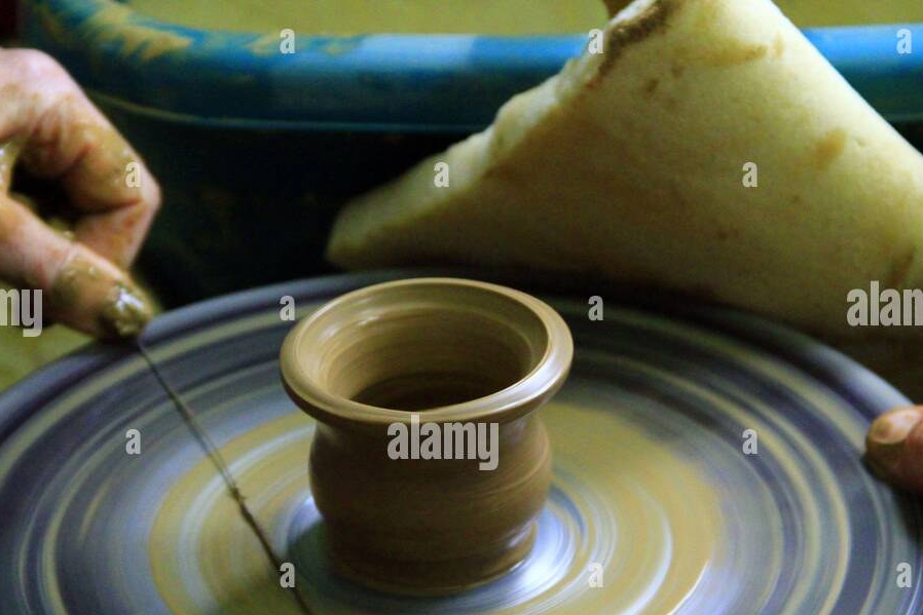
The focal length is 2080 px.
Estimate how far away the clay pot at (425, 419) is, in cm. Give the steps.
Endpoints: (425, 278), (427, 596)
Actual size ≈ 9.0 cm
Size in the image = √((427 − 425)² + (596 − 278)²) = 318 px
Distance = focal length × actual size ÷ size in the image = 2080 × 9.0 ÷ 318 = 58.9 cm
